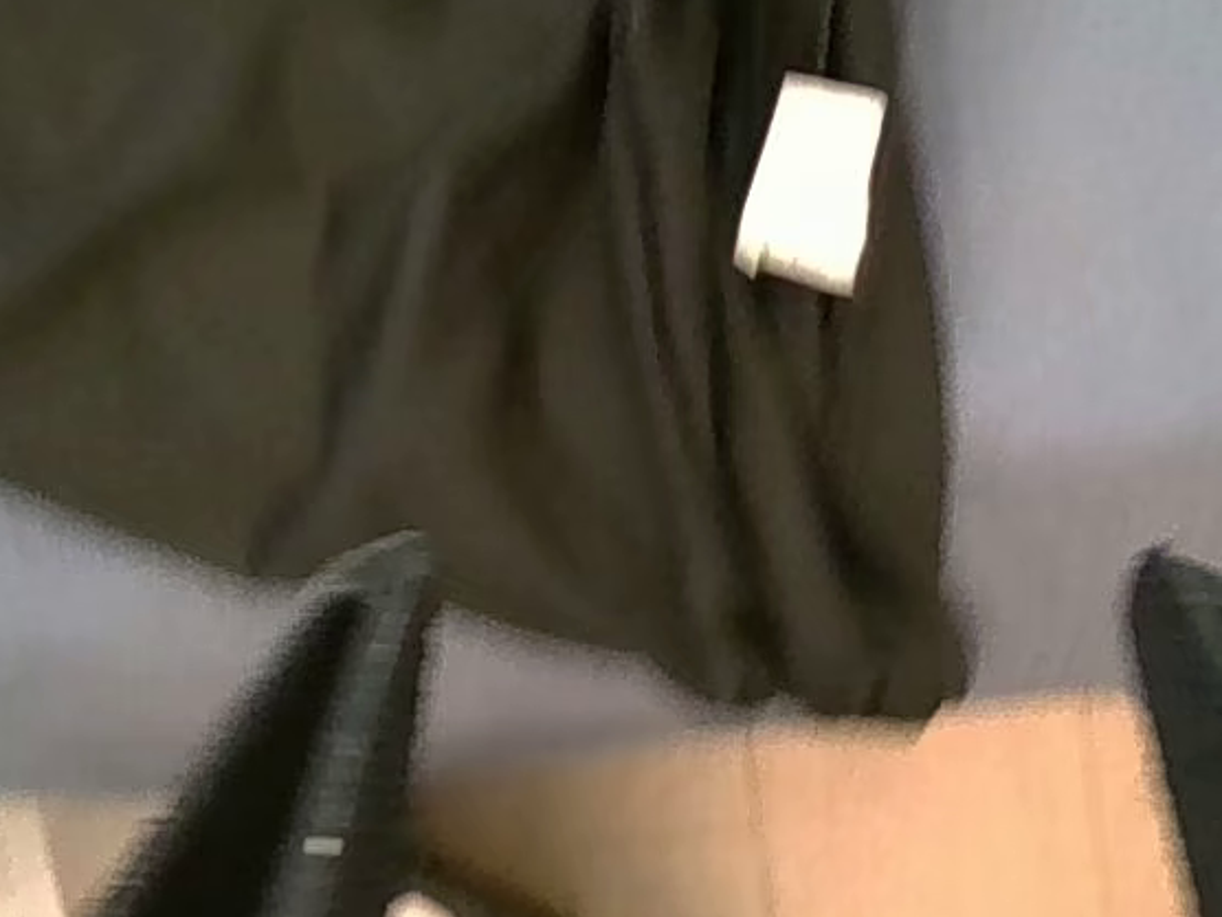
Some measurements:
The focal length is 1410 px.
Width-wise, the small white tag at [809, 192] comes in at 0.8 inches.
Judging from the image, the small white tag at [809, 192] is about 1.5 inches long.
